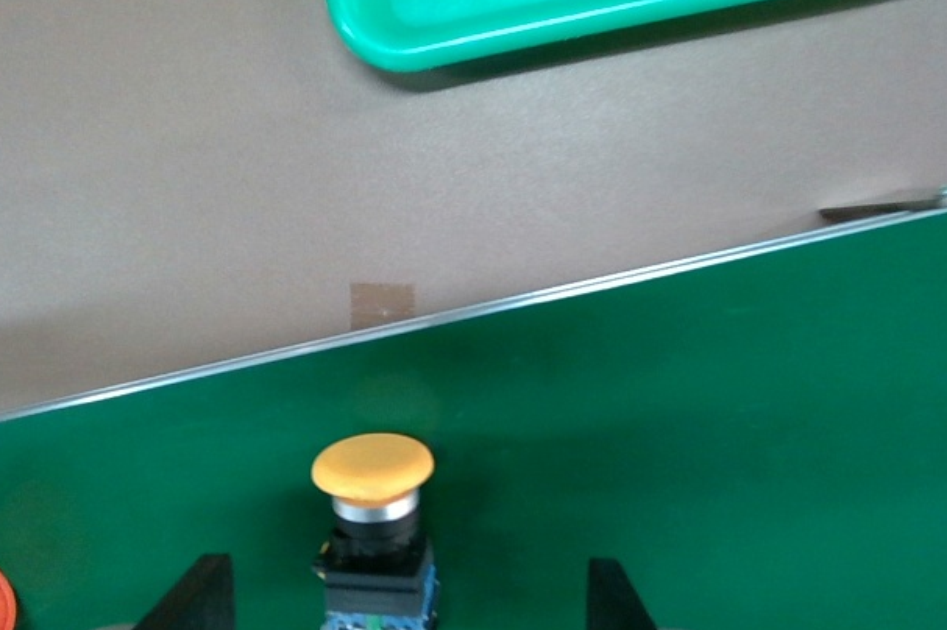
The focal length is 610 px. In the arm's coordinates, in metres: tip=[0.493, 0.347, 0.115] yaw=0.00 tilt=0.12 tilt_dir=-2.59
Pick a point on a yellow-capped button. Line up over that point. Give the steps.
Yellow-capped button: at (367, 470)
Spot straight below the gripper: (438, 500)
Offset right in the picture: about -0.019 m
Offset up in the picture: about 0.020 m
Picture right, in the arm's axes = (cos(yaw), sin(yaw)) = (cos(0.00), sin(0.00)) = (1.000, 0.000)
Picture up, in the arm's axes = (-sin(yaw), cos(yaw)) = (0.000, 1.000)
Move = offset right * picture right + offset up * picture up = -0.019 * (1.000, 0.000) + 0.020 * (0.000, 1.000) = (-0.019, 0.020) m
New position = tip + move = (0.493, 0.347) + (-0.019, 0.020) = (0.474, 0.367) m
Length of the move = sqrt((-0.019)^2 + 0.020^2) = 0.028 m
Lined up to begin with (within 0.02 m)? 0.028 >= 0.02, so no
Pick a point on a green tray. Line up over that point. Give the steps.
Green tray: at (401, 24)
Spot straight below the gripper: (438, 500)
Offset right in the picture: about -0.020 m
Offset up in the picture: about 0.175 m
Picture right, in the arm's axes = (cos(yaw), sin(yaw)) = (cos(0.00), sin(0.00)) = (1.000, 0.000)
Picture up, in the arm's axes = (-sin(yaw), cos(yaw)) = (0.000, 1.000)
Move = offset right * picture right + offset up * picture up = -0.020 * (1.000, 0.000) + 0.175 * (0.000, 1.000) = (-0.020, 0.175) m
New position = tip + move = (0.493, 0.347) + (-0.020, 0.175) = (0.473, 0.522) m
Length of the move = sqrt((-0.020)^2 + 0.175^2) = 0.176 m
Lined up to begin with (within 0.02 m)? 0.176 >= 0.02, so no
